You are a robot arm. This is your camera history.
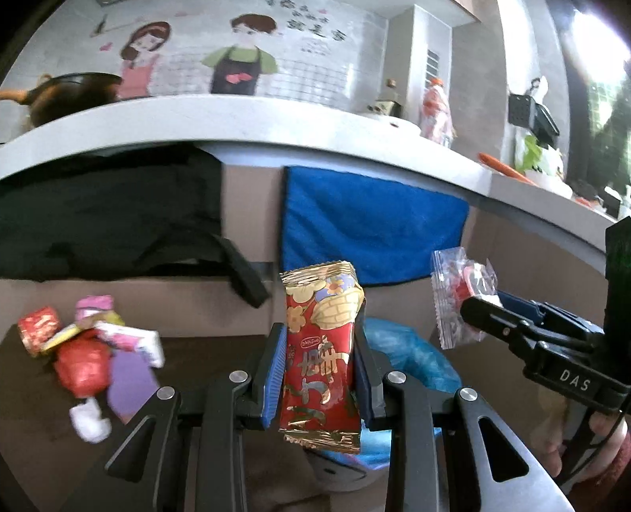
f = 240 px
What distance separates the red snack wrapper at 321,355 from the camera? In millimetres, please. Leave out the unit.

102

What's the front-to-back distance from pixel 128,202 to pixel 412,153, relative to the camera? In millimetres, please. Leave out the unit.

76

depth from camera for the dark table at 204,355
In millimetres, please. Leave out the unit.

308

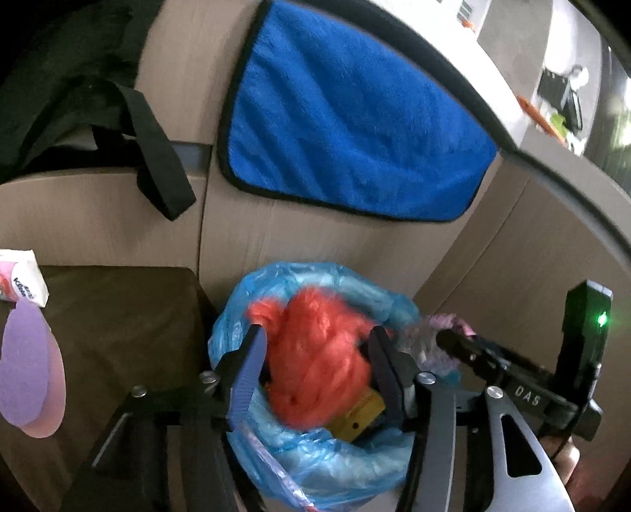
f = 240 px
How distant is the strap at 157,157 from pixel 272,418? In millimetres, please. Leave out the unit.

195

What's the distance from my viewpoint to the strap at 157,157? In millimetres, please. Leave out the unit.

130

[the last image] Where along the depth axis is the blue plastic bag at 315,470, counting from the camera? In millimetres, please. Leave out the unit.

115

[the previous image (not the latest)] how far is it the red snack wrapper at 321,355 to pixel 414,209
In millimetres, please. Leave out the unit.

321

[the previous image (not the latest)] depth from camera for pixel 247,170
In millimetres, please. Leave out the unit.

273

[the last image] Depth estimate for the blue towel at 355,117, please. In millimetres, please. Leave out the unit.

179

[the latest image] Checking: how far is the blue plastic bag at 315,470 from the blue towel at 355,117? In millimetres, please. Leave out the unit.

268

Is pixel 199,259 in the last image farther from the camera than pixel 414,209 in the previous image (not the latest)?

Nope

